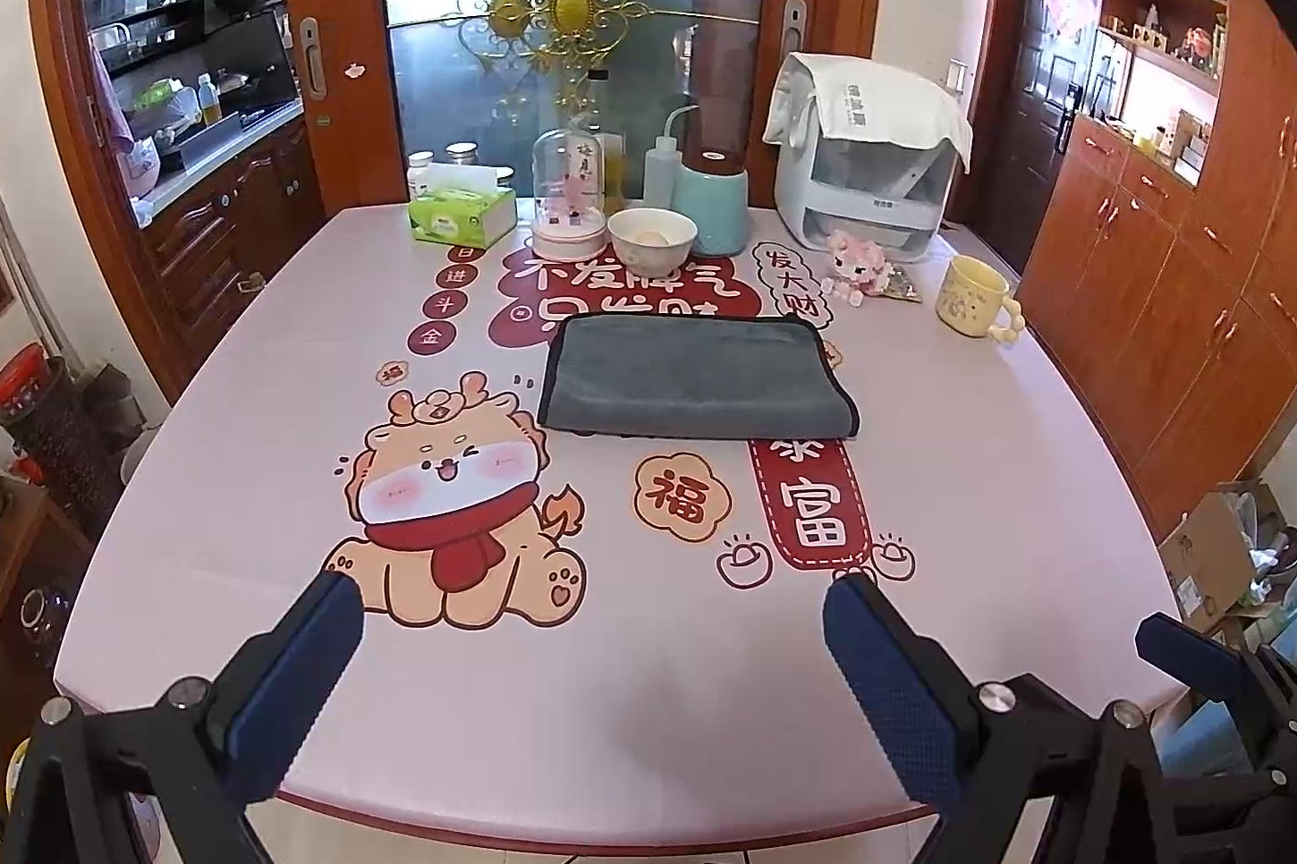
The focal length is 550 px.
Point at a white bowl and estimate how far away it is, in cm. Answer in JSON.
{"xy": [653, 237], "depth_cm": 68.3}
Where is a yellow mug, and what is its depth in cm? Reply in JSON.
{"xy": [972, 297], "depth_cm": 57.8}
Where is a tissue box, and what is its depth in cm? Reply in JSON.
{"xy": [462, 216], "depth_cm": 71.6}
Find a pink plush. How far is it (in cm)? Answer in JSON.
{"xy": [852, 261], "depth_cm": 63.2}
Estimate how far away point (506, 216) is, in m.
0.764
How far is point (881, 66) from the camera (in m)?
0.579
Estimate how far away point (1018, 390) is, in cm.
54.2
